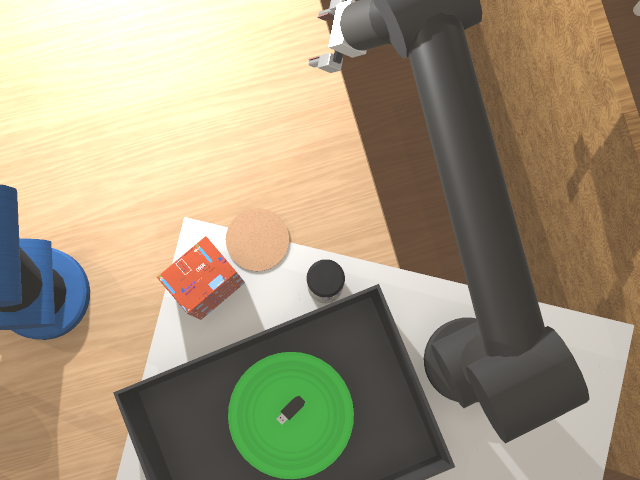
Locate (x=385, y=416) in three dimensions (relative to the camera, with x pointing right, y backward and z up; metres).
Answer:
(0.096, -1.577, -0.259)

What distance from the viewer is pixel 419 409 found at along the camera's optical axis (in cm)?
154.9

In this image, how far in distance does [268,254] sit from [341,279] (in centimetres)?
17.5

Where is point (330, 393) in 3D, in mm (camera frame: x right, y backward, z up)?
(15, -1571, -225)

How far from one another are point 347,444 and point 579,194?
1.952 feet

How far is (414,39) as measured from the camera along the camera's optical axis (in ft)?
4.206

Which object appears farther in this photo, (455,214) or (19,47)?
(19,47)

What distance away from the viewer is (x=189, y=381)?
1.583m

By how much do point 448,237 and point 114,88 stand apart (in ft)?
3.503

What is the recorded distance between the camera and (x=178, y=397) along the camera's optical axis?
1580mm

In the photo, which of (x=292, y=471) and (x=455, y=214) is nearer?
(x=455, y=214)

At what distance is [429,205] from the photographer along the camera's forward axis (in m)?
2.496

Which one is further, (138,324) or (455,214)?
(138,324)

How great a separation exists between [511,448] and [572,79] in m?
0.575

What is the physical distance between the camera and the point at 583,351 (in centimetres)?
159.2

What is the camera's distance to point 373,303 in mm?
1597

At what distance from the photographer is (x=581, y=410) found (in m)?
1.581

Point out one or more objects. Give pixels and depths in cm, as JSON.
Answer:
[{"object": "coaster", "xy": [257, 239], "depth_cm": 160.8}, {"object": "plate", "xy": [299, 434], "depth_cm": 157.0}]
